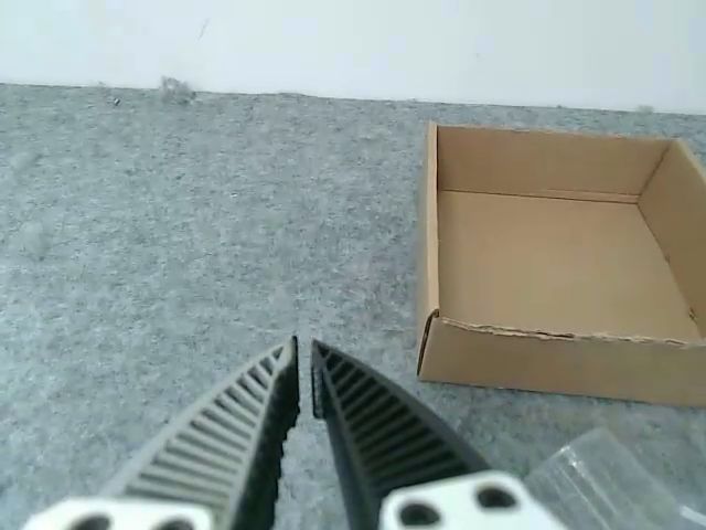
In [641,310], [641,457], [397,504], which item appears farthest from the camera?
[641,310]

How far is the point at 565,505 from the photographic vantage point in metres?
0.204

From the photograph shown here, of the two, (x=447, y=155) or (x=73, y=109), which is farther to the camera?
(x=73, y=109)

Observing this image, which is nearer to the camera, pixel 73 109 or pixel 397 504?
pixel 397 504

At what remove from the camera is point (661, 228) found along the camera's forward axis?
0.308m

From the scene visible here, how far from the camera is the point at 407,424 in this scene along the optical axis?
0.096m

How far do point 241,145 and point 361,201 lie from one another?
116mm

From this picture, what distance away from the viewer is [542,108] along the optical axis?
0.436 meters

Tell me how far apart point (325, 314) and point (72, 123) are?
0.297 m

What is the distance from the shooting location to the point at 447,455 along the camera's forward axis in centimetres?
8.8

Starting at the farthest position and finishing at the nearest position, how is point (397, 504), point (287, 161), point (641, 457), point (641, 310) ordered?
1. point (287, 161)
2. point (641, 310)
3. point (641, 457)
4. point (397, 504)

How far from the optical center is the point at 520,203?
338mm

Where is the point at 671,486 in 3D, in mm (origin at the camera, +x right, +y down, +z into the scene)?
(135, 93, 210)

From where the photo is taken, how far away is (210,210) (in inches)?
13.25

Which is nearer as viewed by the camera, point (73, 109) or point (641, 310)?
point (641, 310)

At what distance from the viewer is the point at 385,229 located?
1.061 feet

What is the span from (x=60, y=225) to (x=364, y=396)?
0.975 ft

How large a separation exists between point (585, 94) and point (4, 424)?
0.471m

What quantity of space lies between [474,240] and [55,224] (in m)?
0.271

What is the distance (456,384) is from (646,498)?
8.9 cm

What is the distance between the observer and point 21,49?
0.443 meters

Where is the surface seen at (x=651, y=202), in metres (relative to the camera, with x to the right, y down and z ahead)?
(0.193, -0.041, 0.321)

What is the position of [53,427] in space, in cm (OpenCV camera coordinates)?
(-13.6, 7.4, 22.9)
